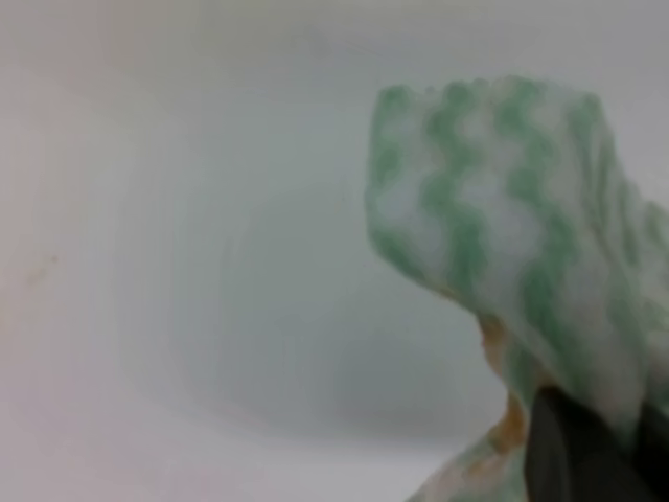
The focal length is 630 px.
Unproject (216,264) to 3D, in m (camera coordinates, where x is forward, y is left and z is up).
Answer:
(0.274, 0.046, 0.002)

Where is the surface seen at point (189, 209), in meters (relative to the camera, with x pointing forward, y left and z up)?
(0.274, 0.058, 0.026)

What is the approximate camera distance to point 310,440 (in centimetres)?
26.6

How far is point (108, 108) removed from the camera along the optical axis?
0.893 ft

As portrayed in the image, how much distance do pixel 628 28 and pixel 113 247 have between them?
0.24 m

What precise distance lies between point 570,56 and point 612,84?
2.1 centimetres

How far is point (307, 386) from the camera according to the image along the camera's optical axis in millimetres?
271

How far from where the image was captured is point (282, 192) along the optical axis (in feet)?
0.91

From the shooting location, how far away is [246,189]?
10.90 inches

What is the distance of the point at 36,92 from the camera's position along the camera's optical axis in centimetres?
27.0

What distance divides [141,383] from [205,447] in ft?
0.12

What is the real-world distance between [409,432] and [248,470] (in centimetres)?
6.9

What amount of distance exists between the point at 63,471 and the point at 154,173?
0.416ft

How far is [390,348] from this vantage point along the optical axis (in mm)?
277

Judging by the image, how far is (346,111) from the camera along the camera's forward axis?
10.88 inches

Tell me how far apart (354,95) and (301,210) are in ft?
0.18

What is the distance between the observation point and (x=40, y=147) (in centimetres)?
26.9

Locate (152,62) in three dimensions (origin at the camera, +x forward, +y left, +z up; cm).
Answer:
(27.3, 7.3, 8.8)
